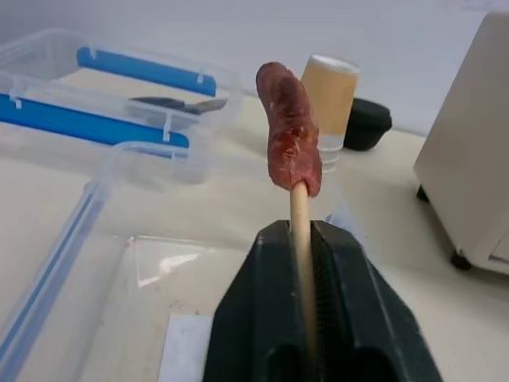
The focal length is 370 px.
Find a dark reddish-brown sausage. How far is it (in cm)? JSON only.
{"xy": [295, 161], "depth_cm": 11.3}
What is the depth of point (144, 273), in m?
0.23
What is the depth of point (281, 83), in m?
0.14
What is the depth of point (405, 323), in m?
0.06
